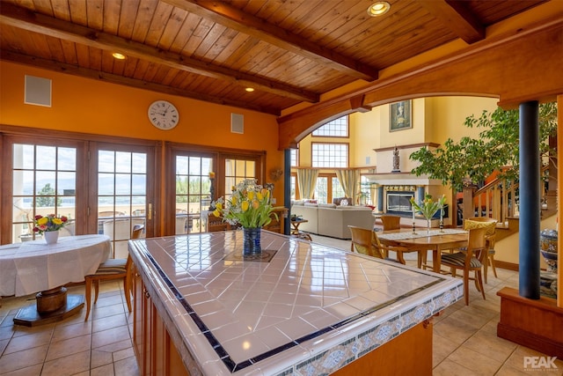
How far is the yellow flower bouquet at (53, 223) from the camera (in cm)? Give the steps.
Endpoints: (33, 224), (68, 222)
Actual size ≈ 35.1 cm
Apparent size = √((68 − 33)² + (224 − 222)²) = 35 px
Focal length ≈ 250 px
Depth = focal length × actual size / apparent size = 250 × 35.1 / 35 = 250.7 cm
